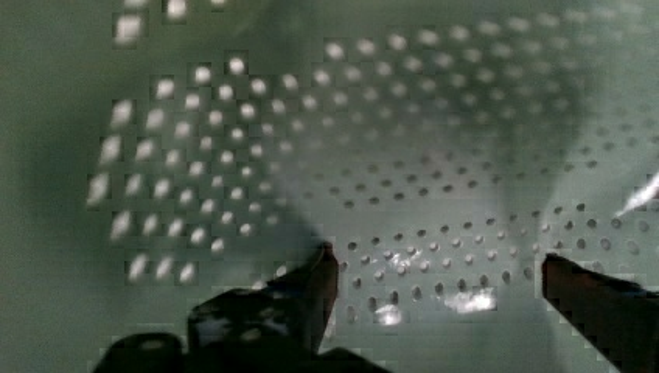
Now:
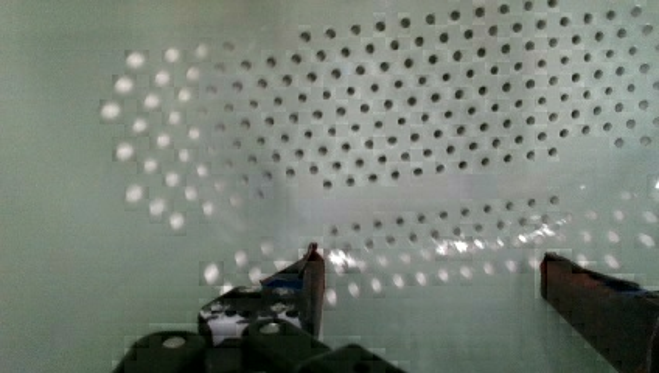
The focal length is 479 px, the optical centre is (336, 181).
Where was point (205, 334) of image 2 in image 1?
on the gripper
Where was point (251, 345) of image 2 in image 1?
on the gripper
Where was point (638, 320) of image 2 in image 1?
on the gripper
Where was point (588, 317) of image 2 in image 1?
on the gripper
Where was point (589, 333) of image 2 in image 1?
on the gripper
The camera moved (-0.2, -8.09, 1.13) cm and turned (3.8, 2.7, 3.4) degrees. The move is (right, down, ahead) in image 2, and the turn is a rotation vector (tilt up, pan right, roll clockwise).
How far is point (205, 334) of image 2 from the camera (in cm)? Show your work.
Match in image 1: it moves with the camera, so can't triangulate
Depth by eye ~ 10.7 cm
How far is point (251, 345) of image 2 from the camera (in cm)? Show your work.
Match in image 1: it moves with the camera, so can't triangulate
Depth by eye ~ 10.1 cm
